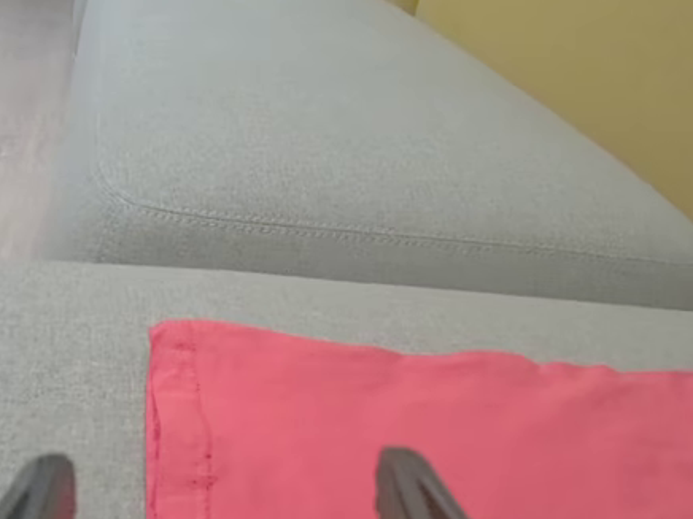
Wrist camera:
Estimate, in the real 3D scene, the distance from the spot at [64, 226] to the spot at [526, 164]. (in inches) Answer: approximately 15.5in
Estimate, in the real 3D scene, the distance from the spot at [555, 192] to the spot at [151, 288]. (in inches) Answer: approximately 16.5in
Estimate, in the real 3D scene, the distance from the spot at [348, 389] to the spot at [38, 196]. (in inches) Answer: approximately 45.5in
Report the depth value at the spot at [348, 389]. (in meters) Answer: approximately 0.304m
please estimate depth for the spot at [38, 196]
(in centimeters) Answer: approximately 131.8cm
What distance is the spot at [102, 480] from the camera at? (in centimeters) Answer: approximately 23.4cm
